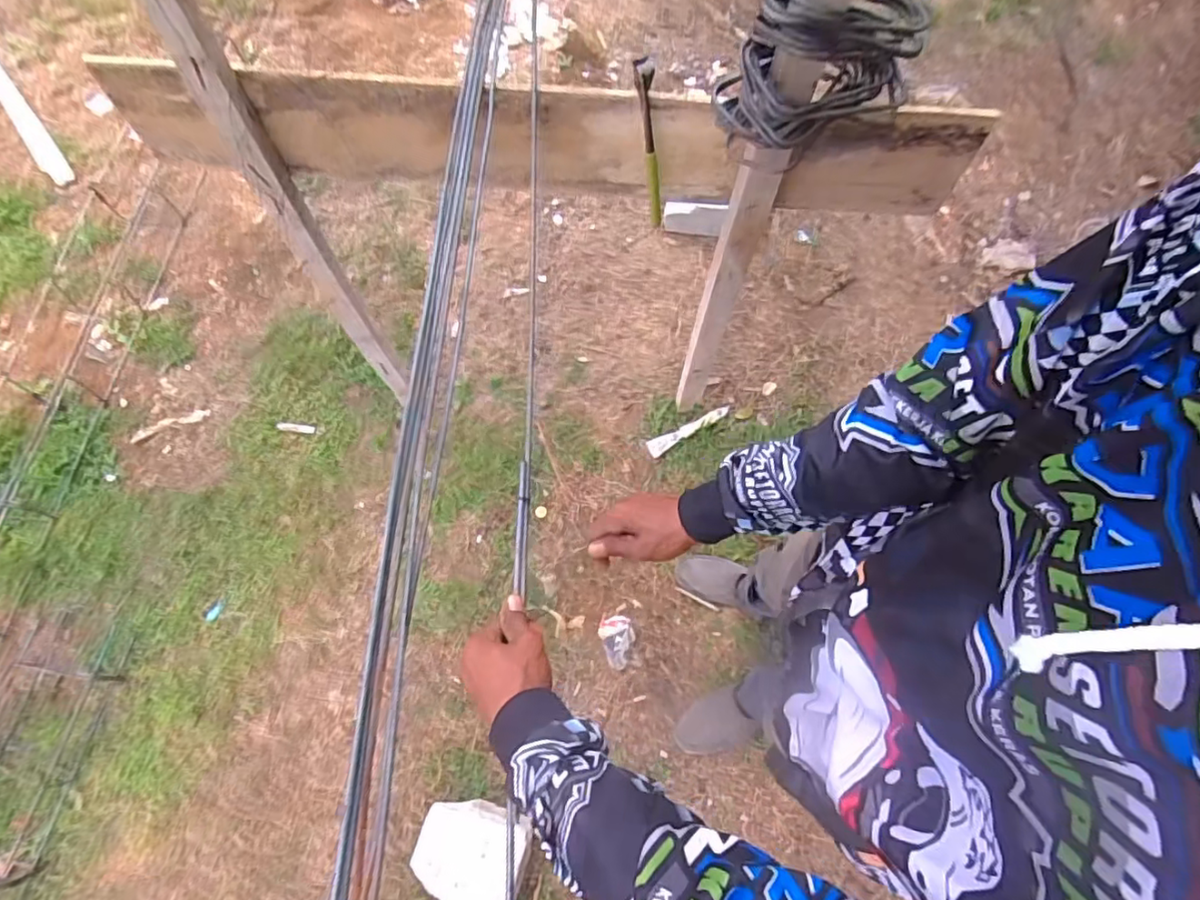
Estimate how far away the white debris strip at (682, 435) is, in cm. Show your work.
Opposite edges: (648, 455), (727, 405)
Physical size: about 23.8 cm
Size in pixels = sqrt((727 - 648)^2 + (455 - 405)^2) = 93 px
Focal length: about 580 px
Distance = focal length * physical size / size in pixels = 580 * 23.8 / 93 = 148.4 cm
